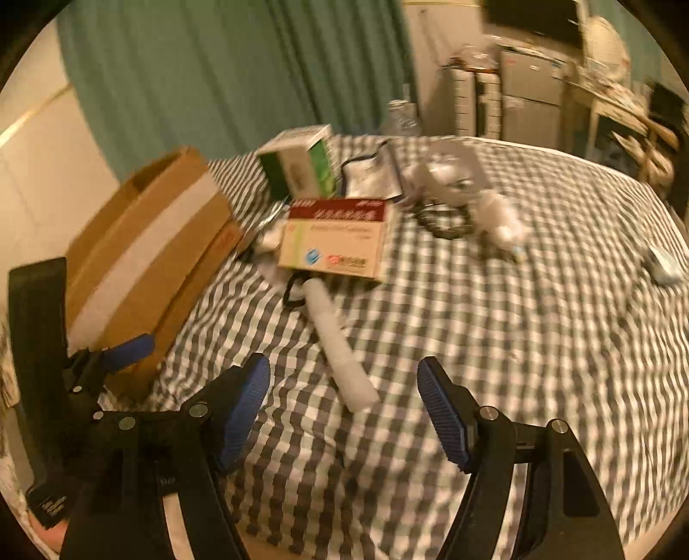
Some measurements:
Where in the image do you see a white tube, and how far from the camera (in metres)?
<340, 345>, 0.215 metres
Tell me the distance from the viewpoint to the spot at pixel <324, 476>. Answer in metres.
0.155 metres.
